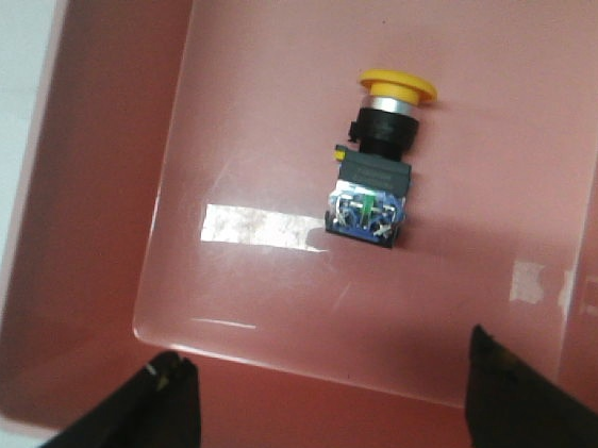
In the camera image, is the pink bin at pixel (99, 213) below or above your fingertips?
The pink bin at pixel (99, 213) appears above the fingertips in the camera image.
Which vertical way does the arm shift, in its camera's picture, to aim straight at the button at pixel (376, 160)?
Go up to aim at the button at pixel (376, 160).
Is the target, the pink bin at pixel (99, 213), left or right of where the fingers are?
For the pink bin at pixel (99, 213), it's left.
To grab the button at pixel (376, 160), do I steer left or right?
That's right.
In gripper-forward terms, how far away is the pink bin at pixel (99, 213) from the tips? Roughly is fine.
Looks like 121 millimeters.
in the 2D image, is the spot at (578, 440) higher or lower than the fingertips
In the 2D image, the spot at (578, 440) appears lower than the fingertips.
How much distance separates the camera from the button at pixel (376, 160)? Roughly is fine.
Roughly 243 millimeters from the viewpoint.
